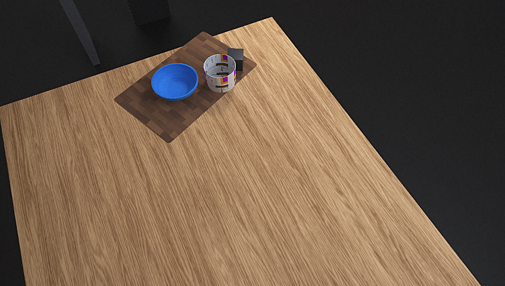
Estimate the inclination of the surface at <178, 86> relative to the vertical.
90 deg
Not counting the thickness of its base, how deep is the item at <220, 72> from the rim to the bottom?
74 millimeters
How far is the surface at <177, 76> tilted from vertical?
55 deg
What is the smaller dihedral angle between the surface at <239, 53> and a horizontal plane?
0 deg
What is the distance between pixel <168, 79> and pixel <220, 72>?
172 millimeters
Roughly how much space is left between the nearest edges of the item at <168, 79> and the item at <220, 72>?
22 millimeters
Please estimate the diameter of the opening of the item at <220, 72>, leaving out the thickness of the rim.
99 millimeters
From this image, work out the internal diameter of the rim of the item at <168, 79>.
138 millimeters
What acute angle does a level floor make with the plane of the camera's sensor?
31 deg
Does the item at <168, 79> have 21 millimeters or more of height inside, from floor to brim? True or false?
true
